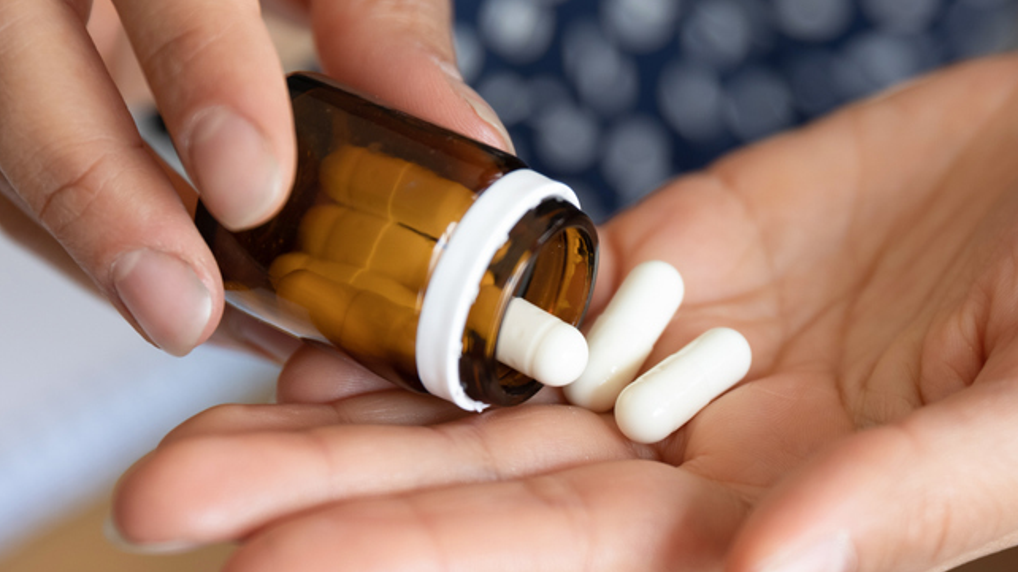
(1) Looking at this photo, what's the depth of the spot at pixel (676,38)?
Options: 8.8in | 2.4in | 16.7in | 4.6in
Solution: 16.7in
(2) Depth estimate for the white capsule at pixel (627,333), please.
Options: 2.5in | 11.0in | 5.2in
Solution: 11.0in
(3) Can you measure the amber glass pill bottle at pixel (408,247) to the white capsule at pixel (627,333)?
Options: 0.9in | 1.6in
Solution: 1.6in
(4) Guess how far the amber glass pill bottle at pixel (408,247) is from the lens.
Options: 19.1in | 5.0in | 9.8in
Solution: 9.8in
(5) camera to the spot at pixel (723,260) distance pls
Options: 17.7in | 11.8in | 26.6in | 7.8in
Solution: 11.8in
